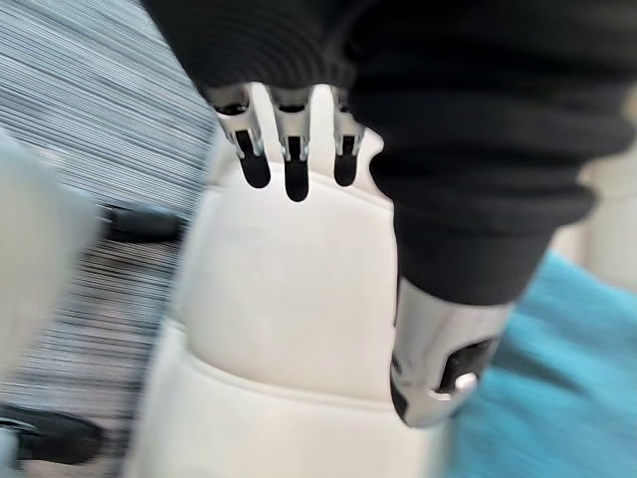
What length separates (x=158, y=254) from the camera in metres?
0.551

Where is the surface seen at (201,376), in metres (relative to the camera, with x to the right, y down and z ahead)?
(-0.114, 0.117, 0.270)

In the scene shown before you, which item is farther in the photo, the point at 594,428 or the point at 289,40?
the point at 594,428

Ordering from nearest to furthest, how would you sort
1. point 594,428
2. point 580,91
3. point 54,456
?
point 580,91, point 594,428, point 54,456

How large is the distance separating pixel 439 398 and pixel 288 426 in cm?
20.8

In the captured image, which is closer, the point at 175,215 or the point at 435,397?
the point at 435,397

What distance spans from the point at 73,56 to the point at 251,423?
668mm

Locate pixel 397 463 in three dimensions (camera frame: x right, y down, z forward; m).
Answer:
(0.066, 0.204, 0.284)

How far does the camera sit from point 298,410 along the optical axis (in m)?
0.250

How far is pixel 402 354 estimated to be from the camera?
0.079m

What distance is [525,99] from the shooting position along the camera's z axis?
47 millimetres

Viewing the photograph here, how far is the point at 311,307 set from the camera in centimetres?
26.2

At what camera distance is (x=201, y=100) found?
60.5 cm

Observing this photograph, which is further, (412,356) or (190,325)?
(190,325)

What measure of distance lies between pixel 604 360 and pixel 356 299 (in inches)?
8.61

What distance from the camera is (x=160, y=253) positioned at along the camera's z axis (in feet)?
1.812

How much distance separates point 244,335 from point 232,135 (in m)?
0.180

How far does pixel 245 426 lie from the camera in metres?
0.244

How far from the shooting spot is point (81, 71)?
521mm

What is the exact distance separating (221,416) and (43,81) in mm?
622

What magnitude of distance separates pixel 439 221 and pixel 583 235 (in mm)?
617

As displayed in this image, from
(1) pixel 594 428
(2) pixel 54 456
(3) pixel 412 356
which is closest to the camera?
(3) pixel 412 356

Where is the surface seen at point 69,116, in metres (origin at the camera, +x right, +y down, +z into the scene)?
(-0.439, -0.222, 0.507)
